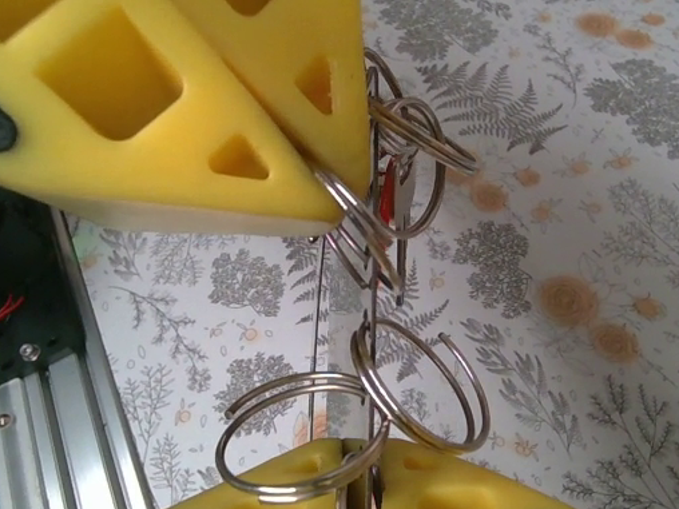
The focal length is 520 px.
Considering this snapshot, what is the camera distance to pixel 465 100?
490mm

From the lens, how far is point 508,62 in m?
0.513

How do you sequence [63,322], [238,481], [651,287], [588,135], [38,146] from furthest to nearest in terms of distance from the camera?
[588,135] → [63,322] → [651,287] → [238,481] → [38,146]

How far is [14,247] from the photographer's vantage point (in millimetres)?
394

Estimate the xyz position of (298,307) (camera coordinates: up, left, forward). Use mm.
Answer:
(-40, 30, 392)

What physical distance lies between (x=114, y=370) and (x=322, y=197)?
0.373m

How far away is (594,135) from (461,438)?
289 mm

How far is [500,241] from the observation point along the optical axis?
0.401m

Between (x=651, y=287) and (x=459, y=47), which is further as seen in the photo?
(x=459, y=47)

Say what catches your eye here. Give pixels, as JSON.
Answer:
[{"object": "keys", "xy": [389, 198]}]

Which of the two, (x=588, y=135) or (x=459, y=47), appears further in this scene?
(x=459, y=47)

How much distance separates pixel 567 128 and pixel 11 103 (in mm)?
478

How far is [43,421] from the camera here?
36.9 centimetres

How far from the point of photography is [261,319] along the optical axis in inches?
15.40

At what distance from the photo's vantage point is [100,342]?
1.314 ft

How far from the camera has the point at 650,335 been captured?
1.132 feet

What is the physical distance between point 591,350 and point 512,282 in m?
0.071

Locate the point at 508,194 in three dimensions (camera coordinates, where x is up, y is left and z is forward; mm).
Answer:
(49, -138, 424)
